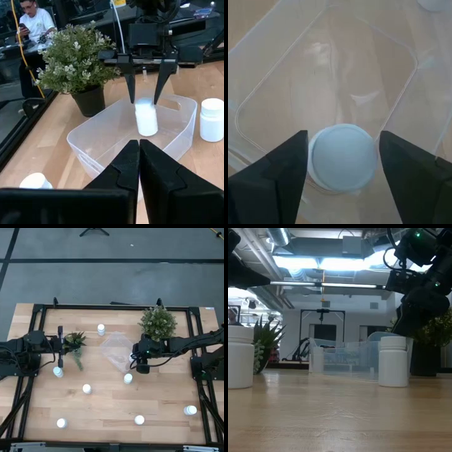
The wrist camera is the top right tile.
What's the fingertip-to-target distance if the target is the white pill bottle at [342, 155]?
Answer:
0.5 centimeters.
